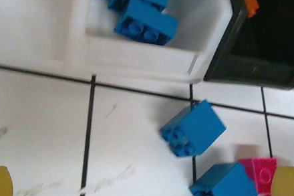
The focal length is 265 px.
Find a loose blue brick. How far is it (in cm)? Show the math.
Location: (193, 129)
Edges: (170, 149), (215, 113)
Span in the image = sqrt((215 - 170)^2 + (149 - 113)^2) = 58 px
Physical span: about 5.1 cm
Distance = focal length * physical span / span in the image = 265 * 5.1 / 58 = 23.3 cm
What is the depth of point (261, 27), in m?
0.315
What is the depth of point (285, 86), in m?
0.274
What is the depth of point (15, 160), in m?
0.184
